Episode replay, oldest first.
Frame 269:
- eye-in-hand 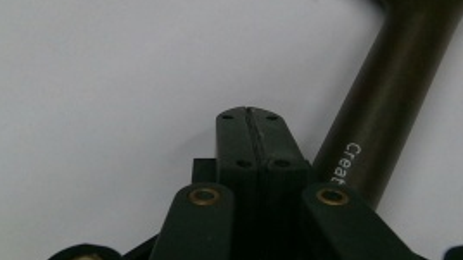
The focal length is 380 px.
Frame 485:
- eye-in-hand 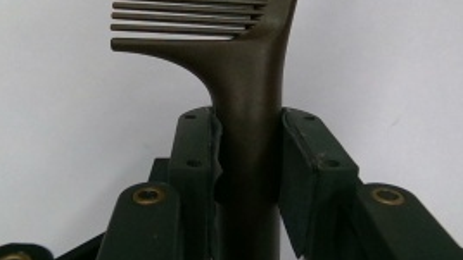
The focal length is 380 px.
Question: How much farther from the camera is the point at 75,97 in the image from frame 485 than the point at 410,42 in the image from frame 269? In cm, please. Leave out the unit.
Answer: 6.8

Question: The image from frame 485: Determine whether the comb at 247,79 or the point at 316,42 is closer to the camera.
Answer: comb at 247,79

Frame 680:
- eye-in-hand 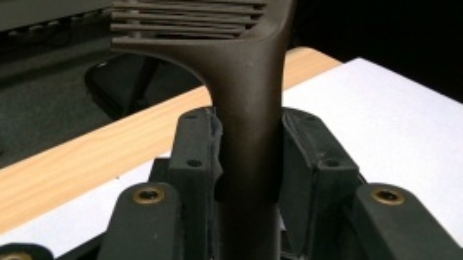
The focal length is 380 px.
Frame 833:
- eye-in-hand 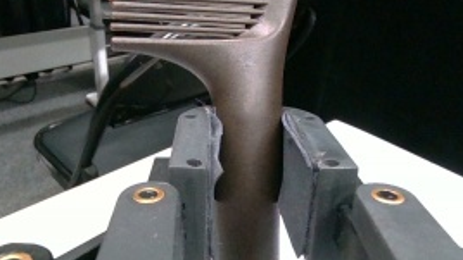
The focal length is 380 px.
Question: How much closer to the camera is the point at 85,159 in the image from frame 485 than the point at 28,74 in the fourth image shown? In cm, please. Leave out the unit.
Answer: 169.2

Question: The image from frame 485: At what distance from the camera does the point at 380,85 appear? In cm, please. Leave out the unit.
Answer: 17.8

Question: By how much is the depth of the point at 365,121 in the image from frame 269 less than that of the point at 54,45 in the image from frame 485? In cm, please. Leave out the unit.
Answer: 8.5

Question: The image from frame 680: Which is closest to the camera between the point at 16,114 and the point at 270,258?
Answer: point at 270,258

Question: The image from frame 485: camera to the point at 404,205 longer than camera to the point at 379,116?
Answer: No

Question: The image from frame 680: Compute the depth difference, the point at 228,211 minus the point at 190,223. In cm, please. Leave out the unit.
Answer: 2.1

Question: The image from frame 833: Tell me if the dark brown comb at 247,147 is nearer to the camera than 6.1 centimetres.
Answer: No

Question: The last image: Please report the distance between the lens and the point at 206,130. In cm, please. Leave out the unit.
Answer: 9.5

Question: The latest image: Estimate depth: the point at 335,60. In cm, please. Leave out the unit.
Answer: 109.5

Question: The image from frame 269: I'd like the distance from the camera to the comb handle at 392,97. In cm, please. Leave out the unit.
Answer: 10.0

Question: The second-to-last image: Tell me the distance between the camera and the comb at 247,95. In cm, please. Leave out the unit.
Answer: 9.8

